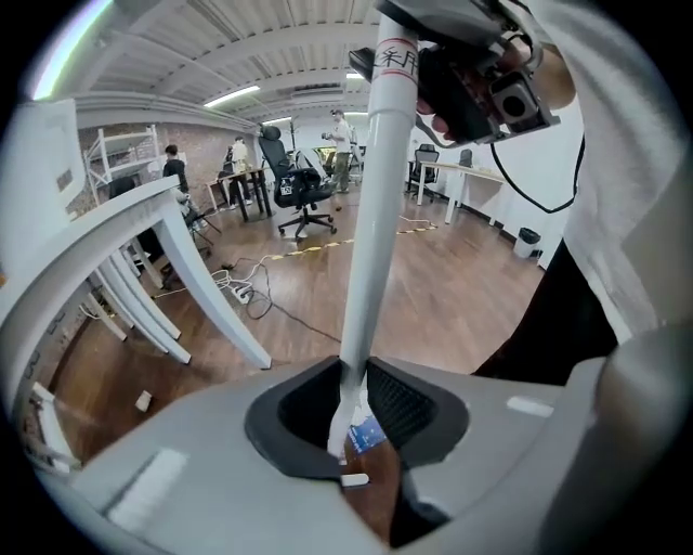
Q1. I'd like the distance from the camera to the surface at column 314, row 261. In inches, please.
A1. 52.0 in

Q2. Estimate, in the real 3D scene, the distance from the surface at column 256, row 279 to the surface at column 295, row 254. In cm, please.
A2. 41.2 cm

